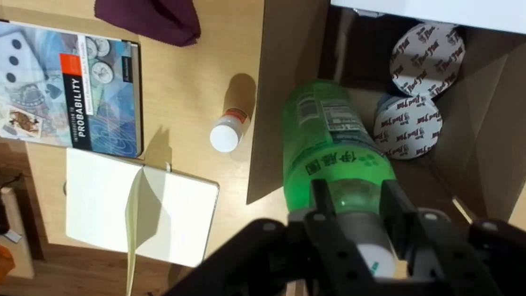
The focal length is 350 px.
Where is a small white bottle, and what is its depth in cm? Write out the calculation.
Pixel: (228, 130)
Edges: (217, 122), (241, 138)
Span in pixels = sqrt((241 - 217)**2 + (138 - 122)**2) = 29 px
Real span ~ 4.2 cm
Depth = focal length * real span / span in pixels = 350 * 4.2 / 29 = 50.7 cm
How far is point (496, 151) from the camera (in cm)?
36.3
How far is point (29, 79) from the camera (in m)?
0.557
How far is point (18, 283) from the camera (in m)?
1.839
